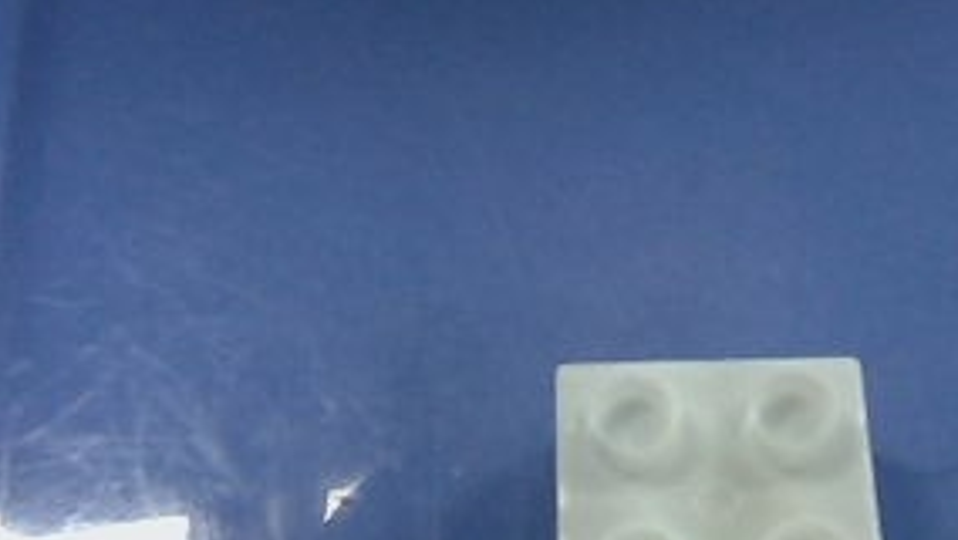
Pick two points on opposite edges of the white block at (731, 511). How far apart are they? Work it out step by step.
Physical size: about 3.2 cm
Edges: (558, 511), (875, 511)
Size in pixels = 875 - 558 = 317 px
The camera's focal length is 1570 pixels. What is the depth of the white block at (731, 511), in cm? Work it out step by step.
Depth = focal length * physical size / size in pixels = 1570 * 3.2 / 317 = 15.8 cm
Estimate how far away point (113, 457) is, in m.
0.182
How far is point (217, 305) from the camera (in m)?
0.192
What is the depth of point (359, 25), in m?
0.213
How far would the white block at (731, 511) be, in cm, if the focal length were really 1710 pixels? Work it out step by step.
Depth = focal length * physical size / size in pixels = 1710 * 3.2 / 317 = 17.3 cm
